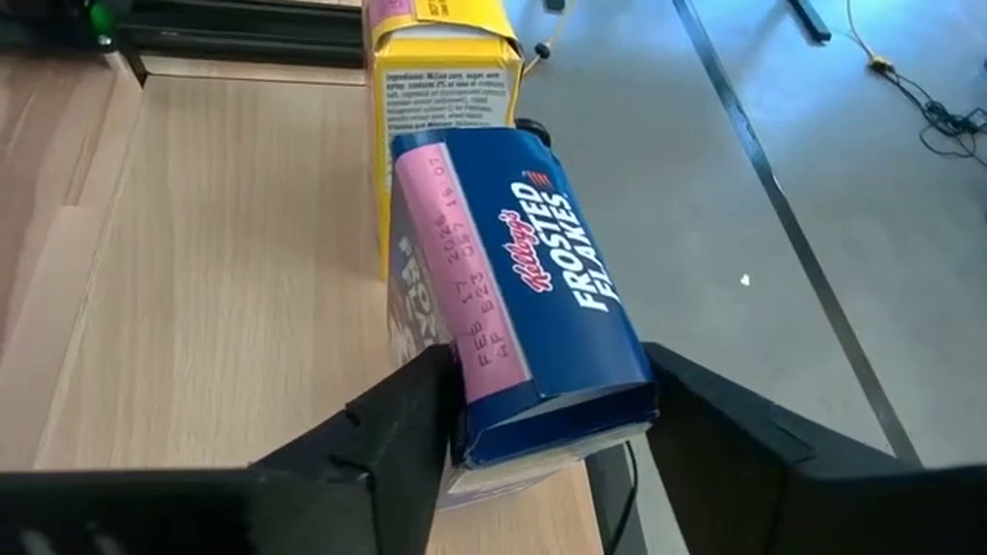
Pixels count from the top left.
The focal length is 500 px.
How would you describe where the yellow box at x=448, y=60 is, relative to the fingers, on all three gripper axes? In inches, please.
Answer:
left: 1.0; up: 2.5; forward: 1.8
